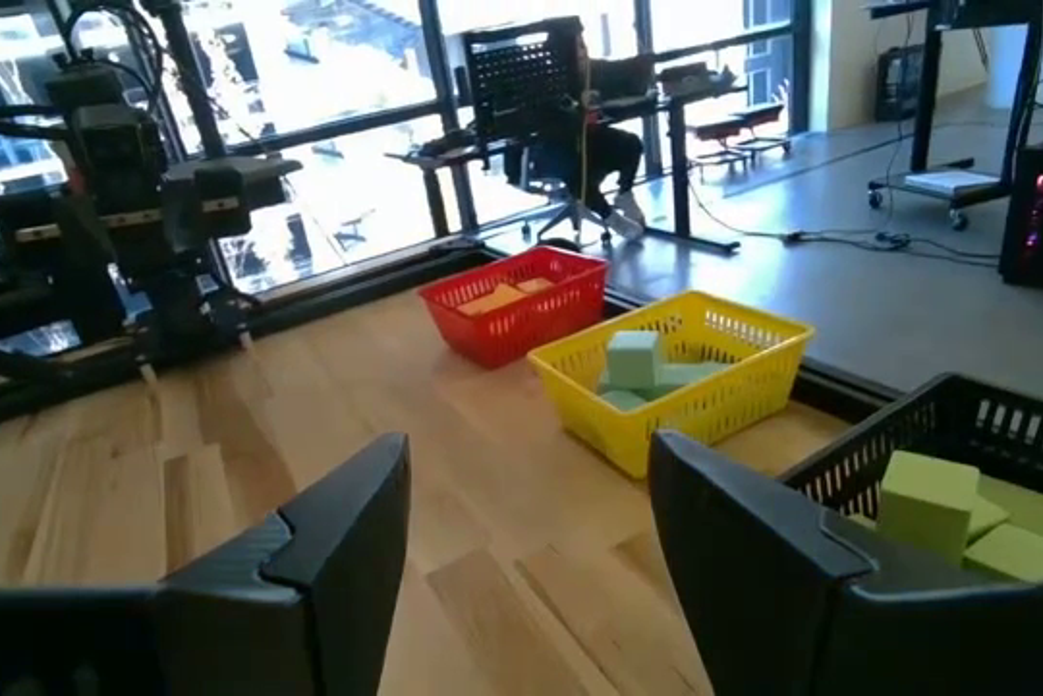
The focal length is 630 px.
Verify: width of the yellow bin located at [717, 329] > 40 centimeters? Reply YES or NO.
NO.

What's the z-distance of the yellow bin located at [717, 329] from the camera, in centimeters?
Its depth is about 46.5 centimeters.

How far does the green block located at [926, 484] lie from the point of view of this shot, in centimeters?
Depth: 25.1 centimeters.

